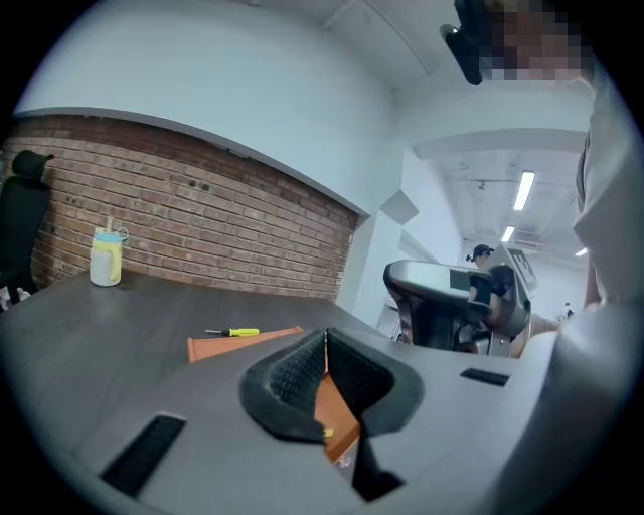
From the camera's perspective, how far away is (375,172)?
1108mm

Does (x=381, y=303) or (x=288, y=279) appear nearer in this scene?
(x=288, y=279)

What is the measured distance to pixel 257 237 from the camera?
81.3cm

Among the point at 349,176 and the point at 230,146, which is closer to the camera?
the point at 230,146

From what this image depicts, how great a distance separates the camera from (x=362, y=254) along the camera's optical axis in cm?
113.6

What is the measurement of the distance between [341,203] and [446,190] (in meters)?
2.78

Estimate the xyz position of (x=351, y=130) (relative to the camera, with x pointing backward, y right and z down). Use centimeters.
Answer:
(-90.9, 21.3, -91.4)

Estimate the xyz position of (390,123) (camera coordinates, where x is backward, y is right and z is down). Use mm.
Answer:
(-1154, 686, -1329)

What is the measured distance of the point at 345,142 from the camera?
0.90m

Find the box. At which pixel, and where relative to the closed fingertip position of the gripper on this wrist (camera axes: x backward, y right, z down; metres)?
(240, 343), offset (-0.134, -0.162, 0.113)

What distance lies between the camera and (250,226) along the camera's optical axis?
0.78m

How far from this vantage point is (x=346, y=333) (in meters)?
0.10

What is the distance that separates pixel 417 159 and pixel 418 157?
0.167 ft

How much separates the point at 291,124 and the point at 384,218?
930mm

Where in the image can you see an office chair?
(442, 302)

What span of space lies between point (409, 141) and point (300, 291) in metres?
1.57

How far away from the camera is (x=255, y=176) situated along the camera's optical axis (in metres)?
0.75

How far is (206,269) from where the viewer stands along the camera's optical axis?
26.69 inches

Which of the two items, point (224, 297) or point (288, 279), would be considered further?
point (288, 279)
